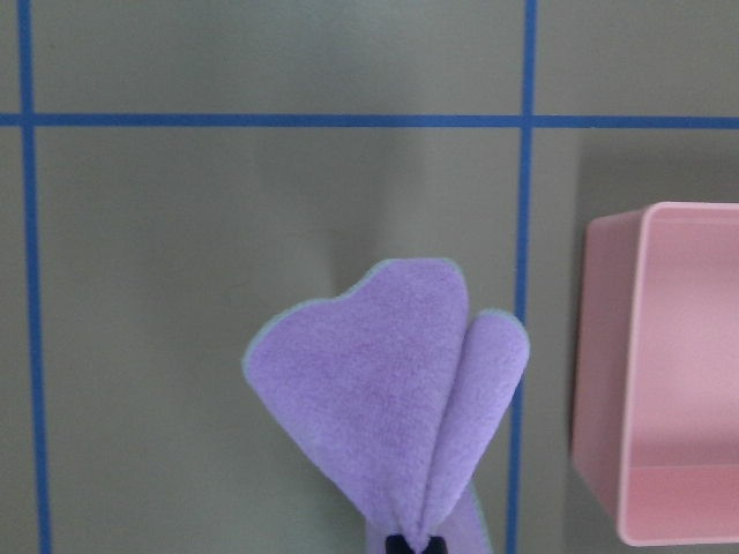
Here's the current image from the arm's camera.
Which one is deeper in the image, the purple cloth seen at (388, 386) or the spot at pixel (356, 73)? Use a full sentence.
Between the spot at pixel (356, 73) and the purple cloth seen at (388, 386), the more distant from the lens is the spot at pixel (356, 73).
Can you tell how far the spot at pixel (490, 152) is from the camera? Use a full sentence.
From the lens, the spot at pixel (490, 152) is about 17.5 inches away.
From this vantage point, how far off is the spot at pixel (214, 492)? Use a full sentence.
The spot at pixel (214, 492) appears at a camera distance of 17.9 inches.
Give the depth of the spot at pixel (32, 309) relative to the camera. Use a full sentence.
The estimated depth of the spot at pixel (32, 309) from the camera is 17.0 inches.
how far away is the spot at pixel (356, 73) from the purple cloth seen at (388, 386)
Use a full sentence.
As the crow flies, the purple cloth seen at (388, 386) to the spot at pixel (356, 73) is 12.2 inches.
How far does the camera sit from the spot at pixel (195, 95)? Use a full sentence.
Relative to the camera, the spot at pixel (195, 95) sits at a depth of 16.7 inches.
